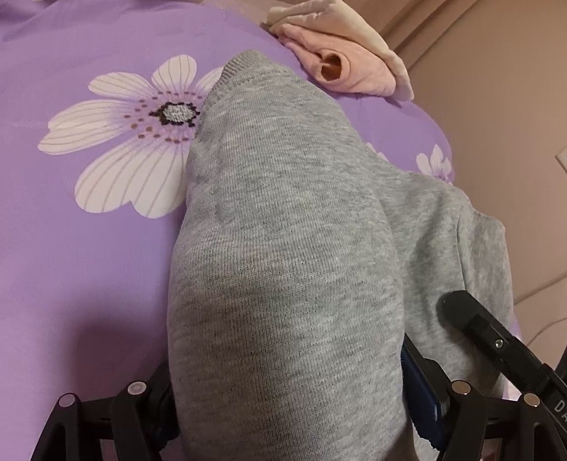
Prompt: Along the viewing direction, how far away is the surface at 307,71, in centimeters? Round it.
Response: Looking through the camera, the surface at 307,71 is about 39 cm away.

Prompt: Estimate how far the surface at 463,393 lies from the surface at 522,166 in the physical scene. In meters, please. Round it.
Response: The distance from the surface at 522,166 to the surface at 463,393 is 1.10 m.

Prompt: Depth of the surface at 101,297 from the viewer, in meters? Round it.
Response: Measured from the camera, the surface at 101,297 is 0.11 m away.

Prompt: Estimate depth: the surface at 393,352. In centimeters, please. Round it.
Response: In camera coordinates, the surface at 393,352 has a depth of 8 cm.

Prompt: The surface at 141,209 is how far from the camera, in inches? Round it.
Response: In this image, the depth of the surface at 141,209 is roughly 6 in.

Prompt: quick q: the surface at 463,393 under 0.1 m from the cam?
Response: Yes.

